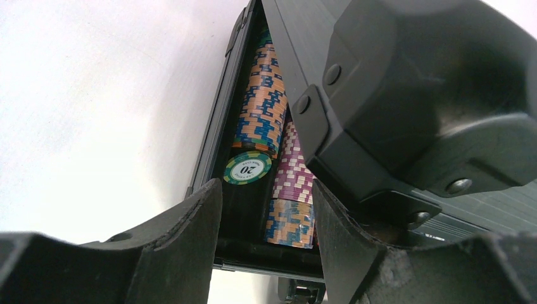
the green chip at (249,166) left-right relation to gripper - Left
